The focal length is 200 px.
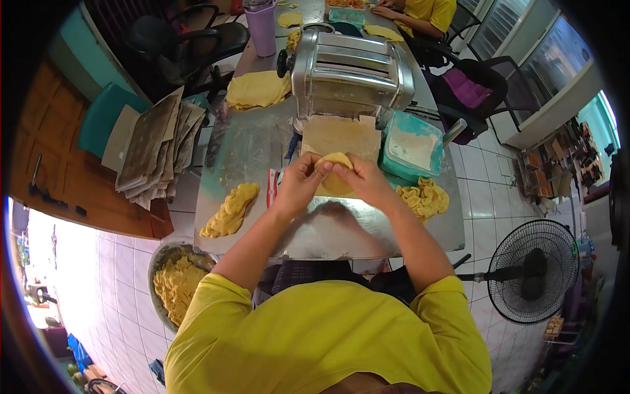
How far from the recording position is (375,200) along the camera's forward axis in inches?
11.88

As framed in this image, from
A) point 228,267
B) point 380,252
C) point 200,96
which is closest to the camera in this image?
point 228,267

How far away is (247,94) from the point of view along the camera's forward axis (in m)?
0.484

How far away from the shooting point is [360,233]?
437 mm

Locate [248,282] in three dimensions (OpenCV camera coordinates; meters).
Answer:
(-0.121, 0.146, 0.317)

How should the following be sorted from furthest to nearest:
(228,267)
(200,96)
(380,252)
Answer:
(200,96), (380,252), (228,267)

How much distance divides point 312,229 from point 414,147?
0.342 metres

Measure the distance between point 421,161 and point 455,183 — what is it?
5.25 inches

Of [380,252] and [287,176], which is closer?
[287,176]

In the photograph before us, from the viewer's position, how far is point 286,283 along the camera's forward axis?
0.489 meters

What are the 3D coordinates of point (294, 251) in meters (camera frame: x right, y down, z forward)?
(-0.051, 0.112, 0.419)

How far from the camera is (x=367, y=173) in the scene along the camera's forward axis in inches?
11.91

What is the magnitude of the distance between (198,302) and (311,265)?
0.307 meters

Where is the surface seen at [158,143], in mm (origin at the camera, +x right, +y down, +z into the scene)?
(-576, -201, 539)

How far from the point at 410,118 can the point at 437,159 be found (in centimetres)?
11.9

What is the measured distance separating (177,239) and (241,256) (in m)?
0.483

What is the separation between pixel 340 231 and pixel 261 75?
48.5 centimetres

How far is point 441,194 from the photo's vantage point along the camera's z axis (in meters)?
0.455

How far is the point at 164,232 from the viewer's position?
3.301 feet

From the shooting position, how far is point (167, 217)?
1.018 m

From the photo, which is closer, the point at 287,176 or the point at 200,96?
the point at 287,176

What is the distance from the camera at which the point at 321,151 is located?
17.13 inches
